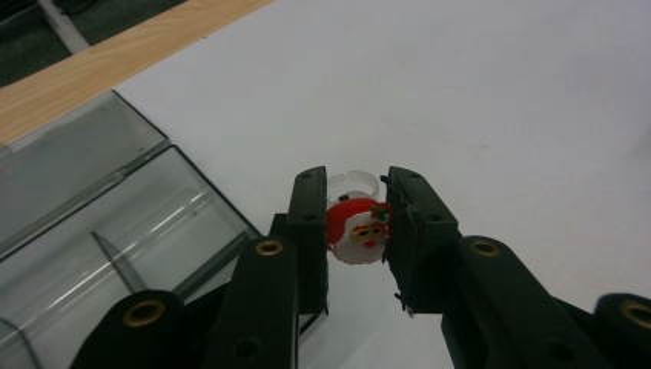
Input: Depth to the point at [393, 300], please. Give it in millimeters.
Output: The camera's distance to the point at [393, 300] comes out to 184 mm.
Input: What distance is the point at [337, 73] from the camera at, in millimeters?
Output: The camera is separated from the point at [337, 73] by 277 mm.
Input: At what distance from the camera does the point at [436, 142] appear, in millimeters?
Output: In this image, the depth of the point at [436, 142] is roughly 239 mm.
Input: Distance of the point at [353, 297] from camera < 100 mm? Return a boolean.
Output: false
